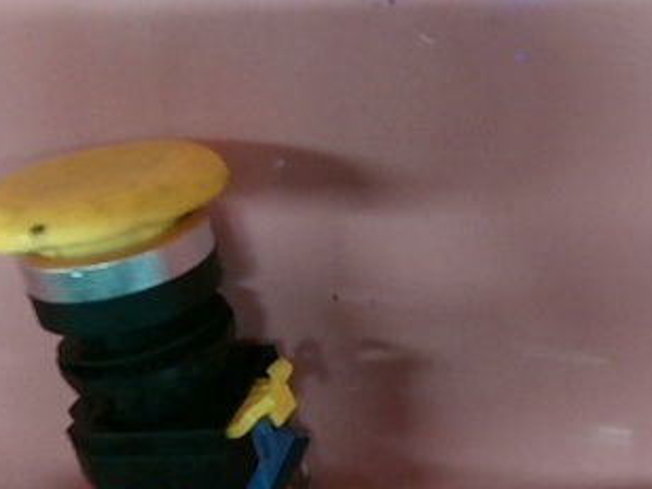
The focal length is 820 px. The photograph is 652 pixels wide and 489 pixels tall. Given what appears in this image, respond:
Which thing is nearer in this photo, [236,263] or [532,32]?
[532,32]

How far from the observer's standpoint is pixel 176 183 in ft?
0.410

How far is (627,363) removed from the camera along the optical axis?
0.139 m

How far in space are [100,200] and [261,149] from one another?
34 mm

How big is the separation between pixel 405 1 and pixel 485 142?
1.00 inches

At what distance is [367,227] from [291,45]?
0.032m

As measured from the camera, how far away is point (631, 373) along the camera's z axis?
139 mm

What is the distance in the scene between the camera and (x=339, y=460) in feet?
0.532

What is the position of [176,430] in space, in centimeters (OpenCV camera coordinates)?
(-2.3, 3.0, 13.5)

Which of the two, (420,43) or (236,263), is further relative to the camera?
(236,263)

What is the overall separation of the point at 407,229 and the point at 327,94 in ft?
0.086

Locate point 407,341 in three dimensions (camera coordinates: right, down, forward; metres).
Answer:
(0.015, 0.018, 0.149)

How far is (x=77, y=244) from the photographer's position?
12.5 cm

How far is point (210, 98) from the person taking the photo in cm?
14.5

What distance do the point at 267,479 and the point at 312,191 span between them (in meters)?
0.051

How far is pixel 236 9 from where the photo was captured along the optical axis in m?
0.138

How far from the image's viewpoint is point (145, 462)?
0.138 metres

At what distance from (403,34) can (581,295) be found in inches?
2.07

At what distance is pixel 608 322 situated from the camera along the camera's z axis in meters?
0.137

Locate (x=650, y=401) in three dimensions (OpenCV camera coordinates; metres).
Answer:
(0.058, 0.028, 0.139)
